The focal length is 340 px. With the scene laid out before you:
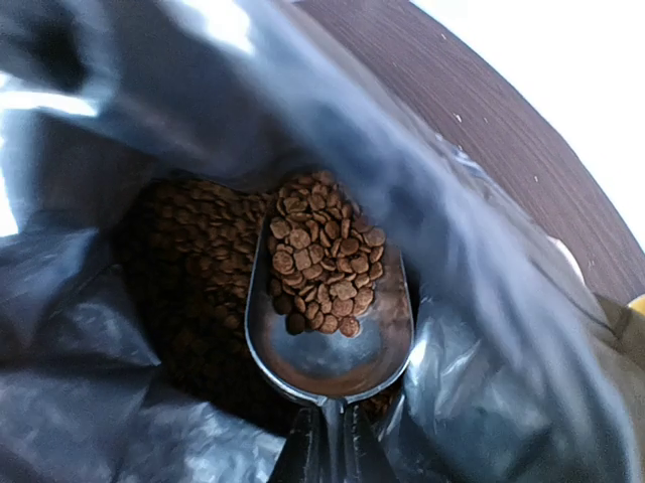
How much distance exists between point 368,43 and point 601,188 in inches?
17.66

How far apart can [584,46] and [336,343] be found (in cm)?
56.8

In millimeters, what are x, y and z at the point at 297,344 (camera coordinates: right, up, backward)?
(-10, -37, -115)

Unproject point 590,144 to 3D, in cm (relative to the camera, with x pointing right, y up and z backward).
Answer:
(43.8, 15.8, -43.9)

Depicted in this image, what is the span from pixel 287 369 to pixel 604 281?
47.5 centimetres

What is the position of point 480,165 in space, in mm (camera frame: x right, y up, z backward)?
(197, 95, -404)

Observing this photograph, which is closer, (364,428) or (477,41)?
(364,428)

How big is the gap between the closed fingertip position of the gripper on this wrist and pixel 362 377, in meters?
0.018

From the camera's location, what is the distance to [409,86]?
17.52 inches

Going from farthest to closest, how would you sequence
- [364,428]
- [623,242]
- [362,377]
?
[623,242], [362,377], [364,428]

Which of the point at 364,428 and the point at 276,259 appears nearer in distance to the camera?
the point at 364,428

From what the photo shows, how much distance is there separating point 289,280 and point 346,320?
26 mm

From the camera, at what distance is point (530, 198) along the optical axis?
1.300 ft

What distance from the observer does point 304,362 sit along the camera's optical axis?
0.111 meters

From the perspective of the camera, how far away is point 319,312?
0.404 feet

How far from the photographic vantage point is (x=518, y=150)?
0.428 m

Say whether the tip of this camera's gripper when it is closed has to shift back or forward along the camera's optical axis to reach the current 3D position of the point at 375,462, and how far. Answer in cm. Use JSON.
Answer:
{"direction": "back", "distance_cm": 3.0}

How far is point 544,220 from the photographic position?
387mm

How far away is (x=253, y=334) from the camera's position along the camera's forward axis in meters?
0.108

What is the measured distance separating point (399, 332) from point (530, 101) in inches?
22.23

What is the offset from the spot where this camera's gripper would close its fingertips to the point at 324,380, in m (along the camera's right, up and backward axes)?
(-0.003, 0.008, -0.014)

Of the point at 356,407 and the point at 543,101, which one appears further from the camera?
the point at 543,101

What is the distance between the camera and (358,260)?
0.134m

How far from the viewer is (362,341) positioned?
11.7 cm

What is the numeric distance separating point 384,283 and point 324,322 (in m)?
0.028

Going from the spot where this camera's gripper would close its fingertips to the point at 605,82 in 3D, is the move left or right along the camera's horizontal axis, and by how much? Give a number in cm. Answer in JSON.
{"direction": "right", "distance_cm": 42.3}

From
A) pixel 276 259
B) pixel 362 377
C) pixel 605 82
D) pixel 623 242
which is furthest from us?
pixel 623 242
